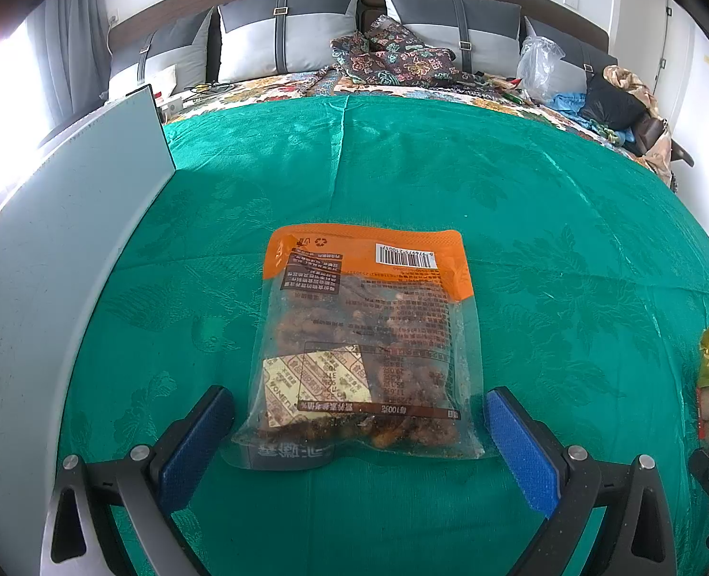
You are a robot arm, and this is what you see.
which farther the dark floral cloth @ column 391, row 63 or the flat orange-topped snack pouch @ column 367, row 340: the dark floral cloth
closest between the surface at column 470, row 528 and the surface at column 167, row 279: the surface at column 470, row 528
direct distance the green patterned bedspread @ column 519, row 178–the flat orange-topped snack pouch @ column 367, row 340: 22 centimetres
